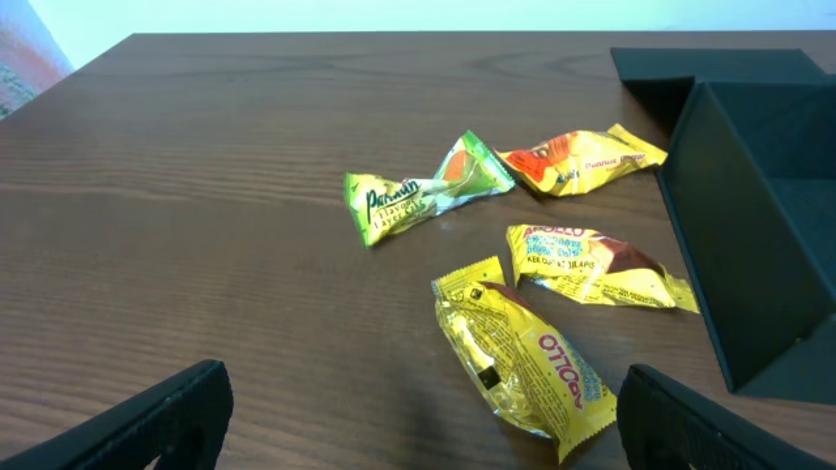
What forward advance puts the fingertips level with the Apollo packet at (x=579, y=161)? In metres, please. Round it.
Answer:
0.23 metres
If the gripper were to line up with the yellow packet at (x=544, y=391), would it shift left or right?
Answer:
right
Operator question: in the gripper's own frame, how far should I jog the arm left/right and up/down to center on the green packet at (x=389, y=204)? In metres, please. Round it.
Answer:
0.02 metres to the left, 0.04 metres down
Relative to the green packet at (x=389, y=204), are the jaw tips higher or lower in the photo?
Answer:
lower
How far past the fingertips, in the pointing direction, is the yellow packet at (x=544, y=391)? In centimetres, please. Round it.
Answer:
8 centimetres
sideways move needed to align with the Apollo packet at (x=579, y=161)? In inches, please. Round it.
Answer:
5 inches to the right
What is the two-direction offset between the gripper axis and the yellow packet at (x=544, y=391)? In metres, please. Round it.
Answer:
0.06 metres to the right, 0.08 metres down
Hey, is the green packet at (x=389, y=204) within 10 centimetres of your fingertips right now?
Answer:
no
